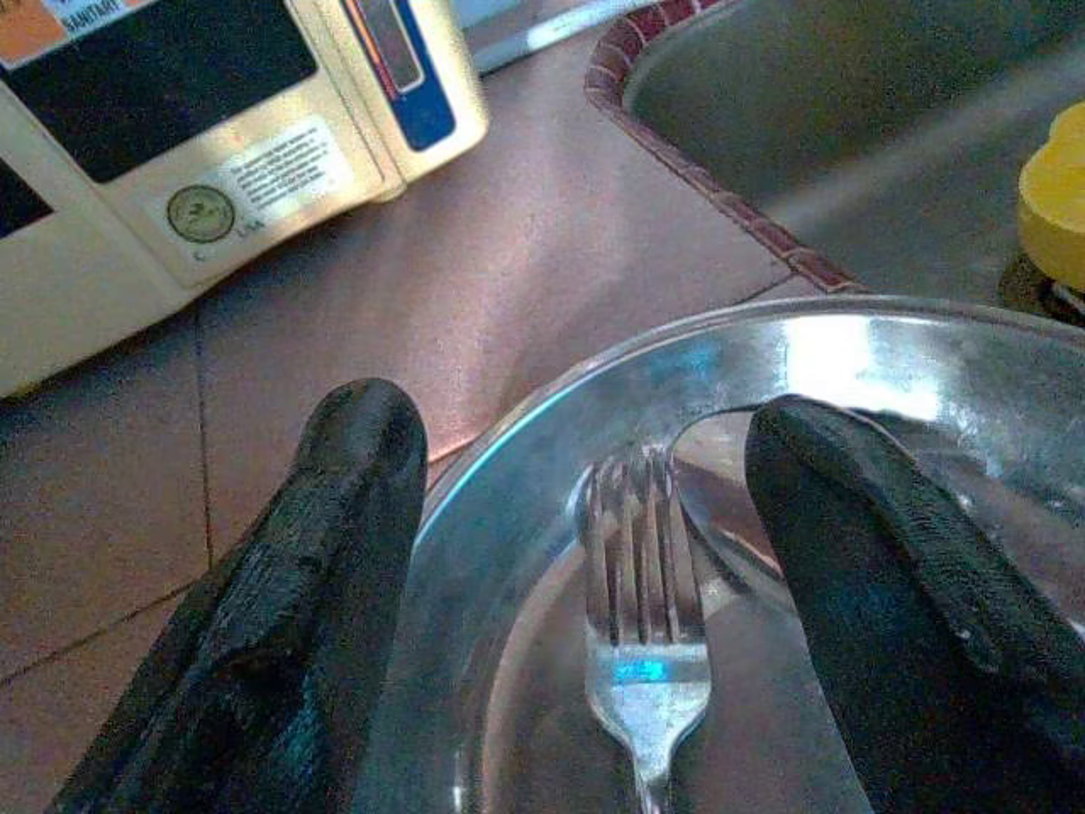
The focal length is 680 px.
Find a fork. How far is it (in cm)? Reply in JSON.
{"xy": [650, 677], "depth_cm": 12.6}
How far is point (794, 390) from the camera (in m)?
0.15
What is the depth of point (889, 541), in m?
0.07
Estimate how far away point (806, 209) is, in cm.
40.4
